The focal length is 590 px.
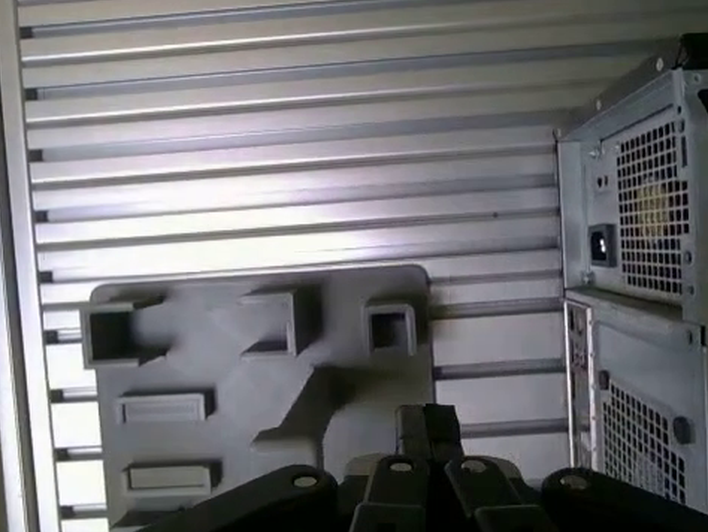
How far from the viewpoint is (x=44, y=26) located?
0.389 meters

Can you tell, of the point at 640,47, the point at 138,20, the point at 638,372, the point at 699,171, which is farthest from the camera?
the point at 138,20

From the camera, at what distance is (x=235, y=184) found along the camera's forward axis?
38.3 cm

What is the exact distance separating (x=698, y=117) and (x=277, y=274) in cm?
25.5

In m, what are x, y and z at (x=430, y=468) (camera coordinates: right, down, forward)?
(0.017, 0.045, 0.130)

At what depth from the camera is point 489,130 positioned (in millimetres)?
368

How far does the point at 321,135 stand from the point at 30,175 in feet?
0.638

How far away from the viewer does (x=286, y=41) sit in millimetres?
376

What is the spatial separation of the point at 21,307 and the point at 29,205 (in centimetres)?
6.8

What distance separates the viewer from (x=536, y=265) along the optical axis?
0.370m

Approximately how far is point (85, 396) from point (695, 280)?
1.204 ft

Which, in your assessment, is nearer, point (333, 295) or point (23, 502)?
point (333, 295)

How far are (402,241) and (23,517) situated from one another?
31.5 centimetres

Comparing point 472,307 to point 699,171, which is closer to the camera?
point 699,171

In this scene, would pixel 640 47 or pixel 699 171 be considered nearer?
pixel 699 171

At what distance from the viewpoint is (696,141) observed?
7.81 inches

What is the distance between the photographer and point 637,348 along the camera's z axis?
257 millimetres

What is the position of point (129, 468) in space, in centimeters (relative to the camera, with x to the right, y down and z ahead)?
(-14.4, 13.0, 38.3)

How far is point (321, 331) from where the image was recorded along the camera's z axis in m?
0.376

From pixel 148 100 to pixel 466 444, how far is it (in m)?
0.303

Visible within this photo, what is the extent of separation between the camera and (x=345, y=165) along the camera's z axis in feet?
1.235

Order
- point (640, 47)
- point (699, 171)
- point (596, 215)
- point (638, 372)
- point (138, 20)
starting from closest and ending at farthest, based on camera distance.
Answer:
point (699, 171), point (638, 372), point (596, 215), point (640, 47), point (138, 20)

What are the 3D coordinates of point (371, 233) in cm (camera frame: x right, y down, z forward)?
(1.1, -2.0, 37.7)
